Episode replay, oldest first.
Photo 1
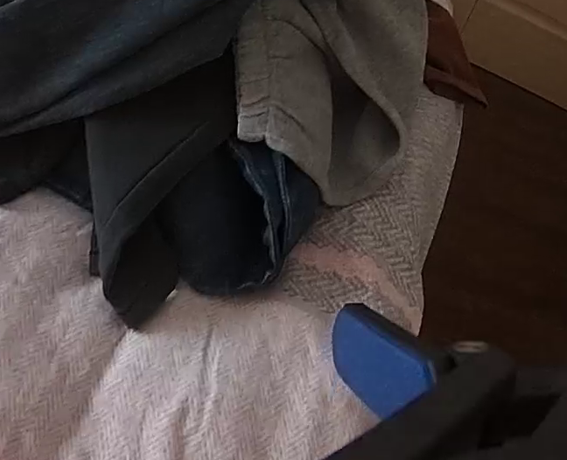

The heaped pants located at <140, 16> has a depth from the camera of 461 mm.
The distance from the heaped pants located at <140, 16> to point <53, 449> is 324 mm.
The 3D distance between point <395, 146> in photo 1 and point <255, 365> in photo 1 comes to 240 mm.
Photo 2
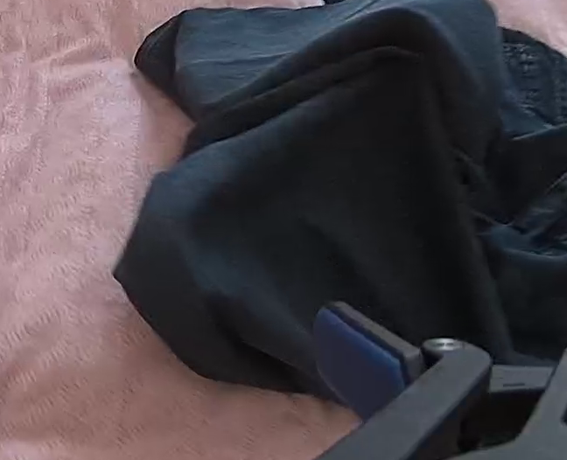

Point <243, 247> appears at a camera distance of 324 mm.
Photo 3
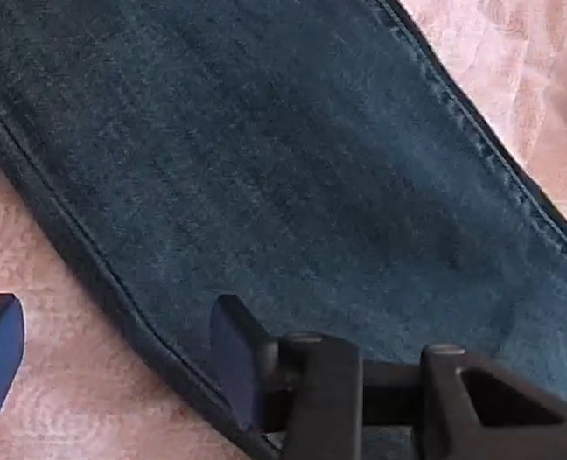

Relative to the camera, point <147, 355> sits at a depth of 180 mm.
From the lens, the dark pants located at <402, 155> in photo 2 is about 342 mm away.
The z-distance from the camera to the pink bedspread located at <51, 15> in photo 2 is 466 mm.
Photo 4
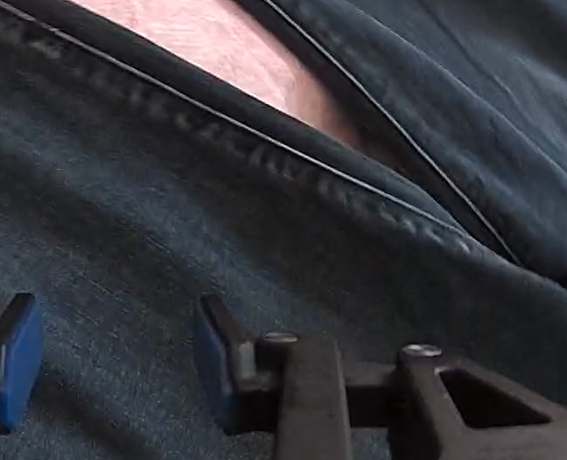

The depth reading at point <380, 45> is 309 mm.
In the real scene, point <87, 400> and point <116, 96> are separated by 111 mm, point to point.
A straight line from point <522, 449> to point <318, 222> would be 178 mm long.
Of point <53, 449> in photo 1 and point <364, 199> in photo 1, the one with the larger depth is point <364, 199> in photo 1.
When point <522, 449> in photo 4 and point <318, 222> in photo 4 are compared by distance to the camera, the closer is point <522, 449> in photo 4.
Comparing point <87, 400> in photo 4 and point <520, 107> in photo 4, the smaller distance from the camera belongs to point <87, 400> in photo 4.
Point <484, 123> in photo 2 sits 349 mm from the camera.
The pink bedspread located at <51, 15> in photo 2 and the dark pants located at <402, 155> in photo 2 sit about 298 mm from each other.
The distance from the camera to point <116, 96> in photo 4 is 236 mm.
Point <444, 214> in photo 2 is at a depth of 341 mm.
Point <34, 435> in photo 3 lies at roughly 161 mm from the camera.
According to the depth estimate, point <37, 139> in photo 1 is 539 mm from the camera.
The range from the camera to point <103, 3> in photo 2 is 477 mm.
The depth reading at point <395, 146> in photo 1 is 599 mm.
